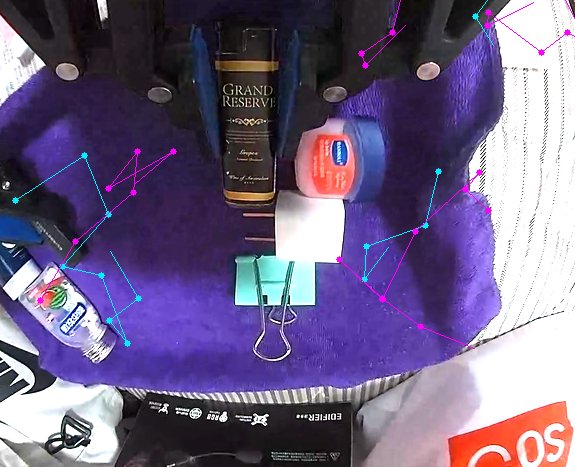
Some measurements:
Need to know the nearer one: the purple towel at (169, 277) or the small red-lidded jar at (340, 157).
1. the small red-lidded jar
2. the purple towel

1

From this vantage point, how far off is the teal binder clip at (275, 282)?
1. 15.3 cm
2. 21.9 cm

1

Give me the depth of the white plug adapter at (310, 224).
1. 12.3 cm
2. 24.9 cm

1

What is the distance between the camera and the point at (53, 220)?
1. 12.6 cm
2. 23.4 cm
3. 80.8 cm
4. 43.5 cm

1

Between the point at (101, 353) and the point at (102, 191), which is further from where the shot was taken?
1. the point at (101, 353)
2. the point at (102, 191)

1

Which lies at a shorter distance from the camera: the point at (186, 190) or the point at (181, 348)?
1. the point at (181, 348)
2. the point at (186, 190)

2

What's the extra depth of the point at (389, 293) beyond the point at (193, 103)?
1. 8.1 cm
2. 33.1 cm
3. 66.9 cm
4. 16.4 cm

1

